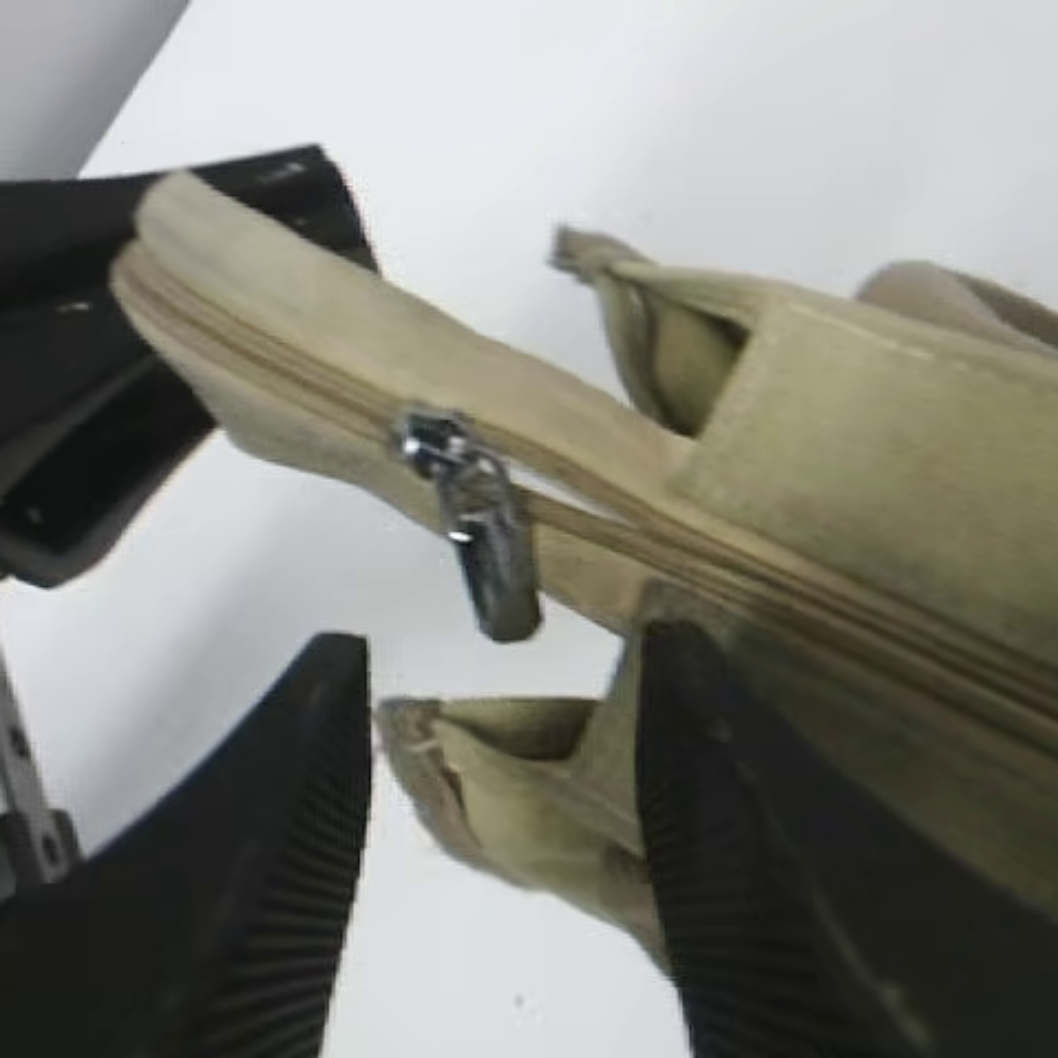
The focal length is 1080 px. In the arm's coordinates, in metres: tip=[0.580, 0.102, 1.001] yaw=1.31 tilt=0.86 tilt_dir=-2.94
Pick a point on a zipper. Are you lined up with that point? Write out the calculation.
Zipper: at (688, 564)
Where the gripper would land if lowered straight down: (598, 737)
Error right in the picture ≈ 0.016 m
Error up in the picture ≈ 0.021 m
Picture right, in the arm's axes = (cos(yaw), sin(yaw)) = (cos(1.31), sin(1.31)) = (0.258, 0.966)
Picture up, in the arm's axes = (-sin(yaw), cos(yaw)) = (-0.966, 0.258)
Move = error right × picture right + error up × picture up = 0.016 × (0.258, 0.966) + 0.021 × (-0.966, 0.258) = (-0.016, 0.021) m
Goal = tip + move = (0.580, 0.102) + (-0.016, 0.021) = (0.564, 0.123) m
Length of the move = √((-0.016)² + 0.021²) = 0.026 m
Lined up (within 0.02 m)? 0.026 ≥ 0.02, so no
